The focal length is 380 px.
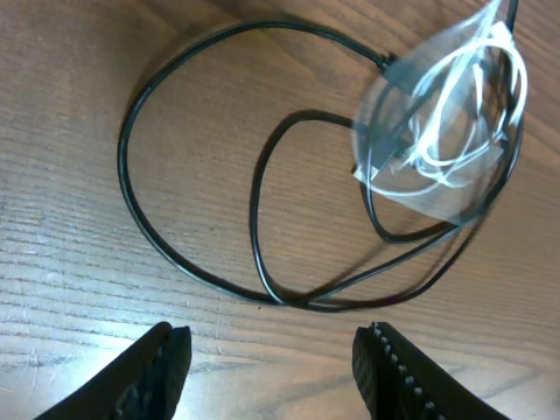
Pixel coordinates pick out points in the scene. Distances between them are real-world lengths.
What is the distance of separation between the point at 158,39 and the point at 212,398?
0.699ft

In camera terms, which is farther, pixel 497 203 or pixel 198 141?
pixel 497 203

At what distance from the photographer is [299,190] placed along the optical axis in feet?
0.771

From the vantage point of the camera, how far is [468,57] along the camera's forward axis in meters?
0.265

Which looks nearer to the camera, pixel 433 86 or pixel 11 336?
pixel 11 336

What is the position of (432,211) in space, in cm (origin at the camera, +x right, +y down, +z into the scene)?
(11.1, 0.1, 27.8)

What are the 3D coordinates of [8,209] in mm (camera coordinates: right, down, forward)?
(-131, 0, 179)

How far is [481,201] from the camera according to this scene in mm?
295

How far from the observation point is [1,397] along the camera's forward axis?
0.635 ft

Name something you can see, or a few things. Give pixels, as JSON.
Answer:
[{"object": "short white cable", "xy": [431, 133]}, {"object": "long thin black cable", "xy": [124, 175]}]

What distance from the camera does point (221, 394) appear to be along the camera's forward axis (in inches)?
9.51

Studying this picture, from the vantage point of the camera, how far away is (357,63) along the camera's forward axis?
234 millimetres

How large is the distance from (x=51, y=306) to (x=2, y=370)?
0.041 meters

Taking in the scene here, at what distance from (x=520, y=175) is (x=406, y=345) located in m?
0.288

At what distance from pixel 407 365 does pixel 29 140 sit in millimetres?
188

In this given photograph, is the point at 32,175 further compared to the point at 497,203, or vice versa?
the point at 497,203

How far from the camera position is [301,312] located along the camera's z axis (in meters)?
0.252

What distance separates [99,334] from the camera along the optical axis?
20.6 cm
